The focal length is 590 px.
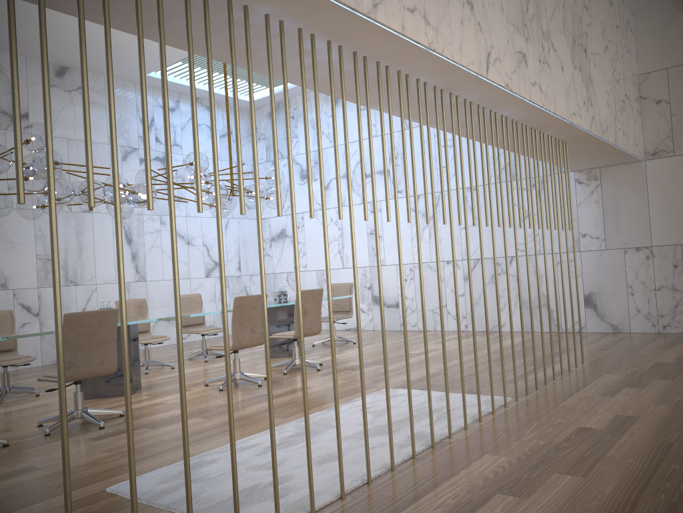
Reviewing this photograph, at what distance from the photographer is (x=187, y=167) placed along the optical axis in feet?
22.7

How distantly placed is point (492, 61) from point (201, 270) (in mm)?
8887

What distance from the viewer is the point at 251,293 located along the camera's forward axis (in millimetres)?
13168

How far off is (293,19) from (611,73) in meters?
5.63

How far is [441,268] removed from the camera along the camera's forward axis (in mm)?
10645

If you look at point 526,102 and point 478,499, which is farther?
point 526,102

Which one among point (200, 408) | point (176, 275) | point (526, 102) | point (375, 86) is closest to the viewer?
point (176, 275)

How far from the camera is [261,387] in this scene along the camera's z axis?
6384mm

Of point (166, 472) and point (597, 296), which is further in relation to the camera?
point (597, 296)

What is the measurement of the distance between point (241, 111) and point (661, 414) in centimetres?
1103

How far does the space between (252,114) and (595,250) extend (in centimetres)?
764

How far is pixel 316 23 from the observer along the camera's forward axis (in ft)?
10.3

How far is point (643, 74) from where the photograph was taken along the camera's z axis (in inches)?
337

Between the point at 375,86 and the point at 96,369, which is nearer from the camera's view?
the point at 375,86

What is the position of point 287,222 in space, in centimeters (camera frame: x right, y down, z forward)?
(-119, -75, 1293)

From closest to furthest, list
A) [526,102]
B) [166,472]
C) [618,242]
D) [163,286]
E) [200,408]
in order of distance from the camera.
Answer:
[166,472] < [526,102] < [200,408] < [618,242] < [163,286]

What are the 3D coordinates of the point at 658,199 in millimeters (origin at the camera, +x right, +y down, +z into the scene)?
(4547, -818, 8479)

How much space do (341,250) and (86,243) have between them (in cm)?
476

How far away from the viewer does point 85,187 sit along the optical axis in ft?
19.4

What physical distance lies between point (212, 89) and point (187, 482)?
1630 millimetres

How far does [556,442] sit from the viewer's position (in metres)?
3.79

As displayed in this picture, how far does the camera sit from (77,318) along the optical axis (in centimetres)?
492

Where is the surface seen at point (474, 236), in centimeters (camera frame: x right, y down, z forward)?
(230, -35, 1024)
